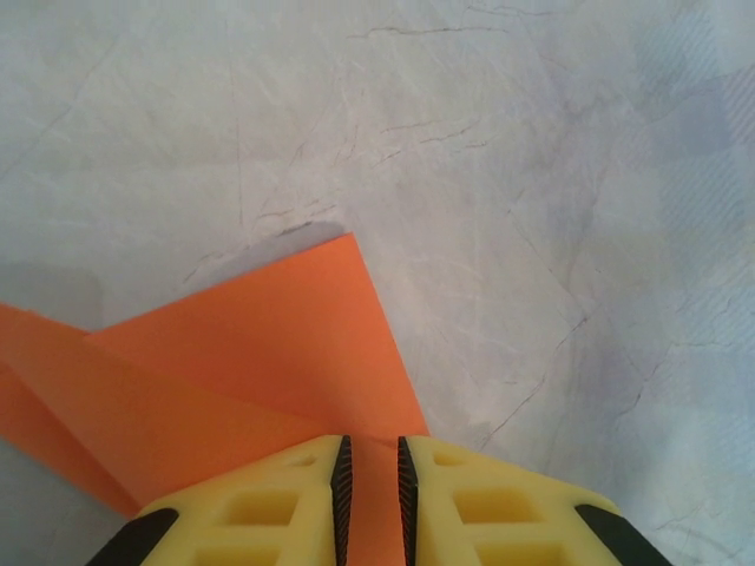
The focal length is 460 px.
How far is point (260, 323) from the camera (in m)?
0.084
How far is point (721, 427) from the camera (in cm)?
26.0
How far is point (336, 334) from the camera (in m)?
0.092
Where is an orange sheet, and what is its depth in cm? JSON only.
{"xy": [276, 359], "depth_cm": 8.3}
